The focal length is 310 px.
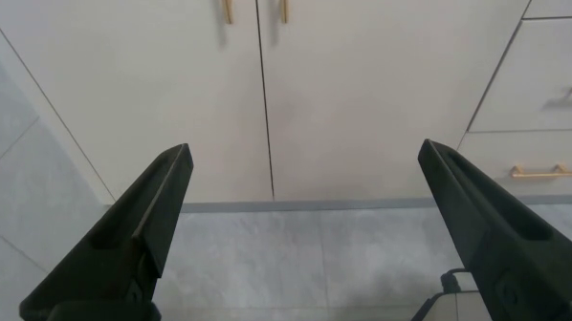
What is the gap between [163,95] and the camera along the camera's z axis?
0.553 meters

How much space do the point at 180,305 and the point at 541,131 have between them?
0.855 metres

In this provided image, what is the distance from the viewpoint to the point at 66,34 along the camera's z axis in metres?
0.475

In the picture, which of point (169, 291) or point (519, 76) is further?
point (169, 291)

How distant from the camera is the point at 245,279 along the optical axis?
737 mm

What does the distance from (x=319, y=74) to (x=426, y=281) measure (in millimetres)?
537

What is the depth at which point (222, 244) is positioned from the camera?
0.803 m

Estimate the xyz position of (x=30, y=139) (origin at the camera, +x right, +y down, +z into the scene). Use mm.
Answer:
(-461, -39, 559)

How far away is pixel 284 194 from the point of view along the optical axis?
0.758 meters

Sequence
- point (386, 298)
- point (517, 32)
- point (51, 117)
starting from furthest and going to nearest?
1. point (386, 298)
2. point (51, 117)
3. point (517, 32)

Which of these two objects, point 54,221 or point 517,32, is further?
point 54,221

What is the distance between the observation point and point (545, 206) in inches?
35.35

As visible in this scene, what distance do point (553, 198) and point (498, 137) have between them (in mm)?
402

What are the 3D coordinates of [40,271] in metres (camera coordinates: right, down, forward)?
(-0.461, 0.210, 0.579)

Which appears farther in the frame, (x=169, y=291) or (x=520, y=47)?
(x=169, y=291)

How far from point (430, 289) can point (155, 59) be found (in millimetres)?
737

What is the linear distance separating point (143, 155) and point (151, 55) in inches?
9.06

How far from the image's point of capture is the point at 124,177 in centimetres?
69.1

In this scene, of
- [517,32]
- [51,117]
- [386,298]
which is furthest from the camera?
[386,298]

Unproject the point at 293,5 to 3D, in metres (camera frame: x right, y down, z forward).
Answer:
(0.010, -0.225, 0.456)

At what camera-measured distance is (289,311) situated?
2.240ft

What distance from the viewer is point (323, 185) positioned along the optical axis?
2.425ft

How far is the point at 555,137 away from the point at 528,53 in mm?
246
